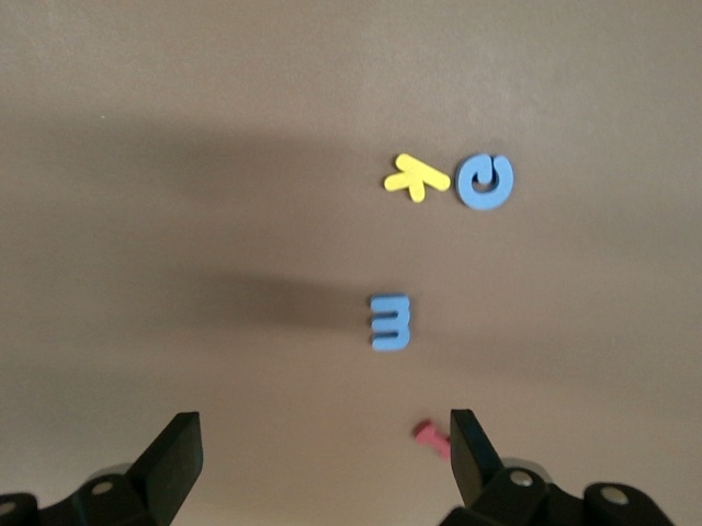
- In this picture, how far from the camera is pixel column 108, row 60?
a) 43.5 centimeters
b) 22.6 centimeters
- b
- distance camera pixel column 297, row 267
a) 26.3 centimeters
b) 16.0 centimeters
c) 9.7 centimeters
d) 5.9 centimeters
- a
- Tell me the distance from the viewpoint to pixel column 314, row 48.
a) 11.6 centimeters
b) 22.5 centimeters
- b
